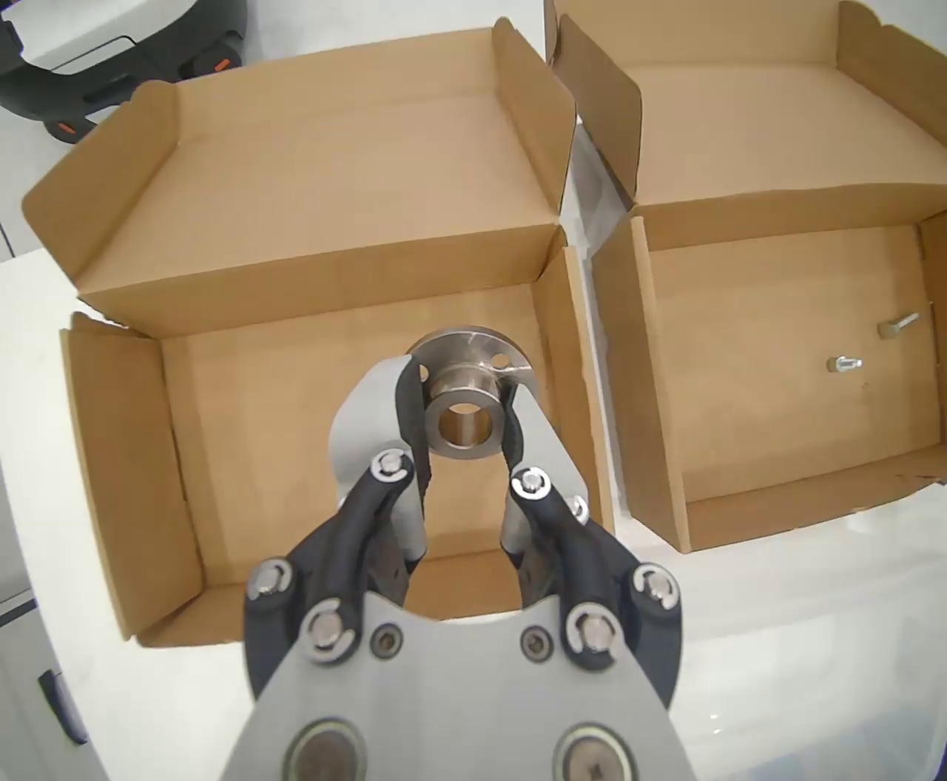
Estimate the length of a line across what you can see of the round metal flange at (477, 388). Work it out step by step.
True size ≈ 5.1 cm
Edge pixels: (464, 326), (491, 454)
Size in the image = √((491 - 464)² + (454 - 326)²) = 131 px
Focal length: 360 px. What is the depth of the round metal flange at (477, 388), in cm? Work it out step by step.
Depth = focal length · true size / size in the image = 360 · 5.1 / 131 = 14.0 cm
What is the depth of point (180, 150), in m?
0.301
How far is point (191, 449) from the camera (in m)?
0.269
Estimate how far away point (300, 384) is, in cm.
27.2
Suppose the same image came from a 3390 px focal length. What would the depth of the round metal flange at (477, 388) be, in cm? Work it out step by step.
Depth = focal length · true size / size in the image = 3390 · 5.1 / 131 = 132.0 cm
